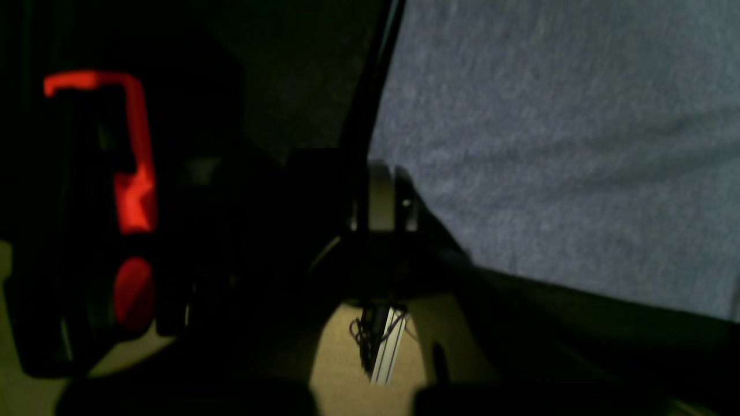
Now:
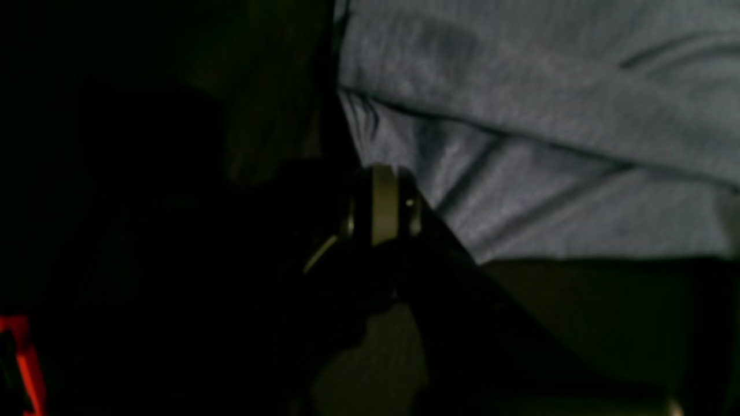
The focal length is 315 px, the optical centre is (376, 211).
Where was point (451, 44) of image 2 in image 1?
out of view
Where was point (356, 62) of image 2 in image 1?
out of view
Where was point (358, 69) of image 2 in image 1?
out of view
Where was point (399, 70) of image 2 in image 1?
out of view
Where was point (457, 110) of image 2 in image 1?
out of view
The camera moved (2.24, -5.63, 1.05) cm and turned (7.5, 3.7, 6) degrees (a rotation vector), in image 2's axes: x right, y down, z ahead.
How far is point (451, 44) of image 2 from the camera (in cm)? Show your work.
In image 1: out of view, so can't triangulate
Depth by eye ≈ 13.6 cm
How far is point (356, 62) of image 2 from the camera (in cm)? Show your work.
In image 1: out of view, so can't triangulate
Depth by eye ≈ 13.0 cm
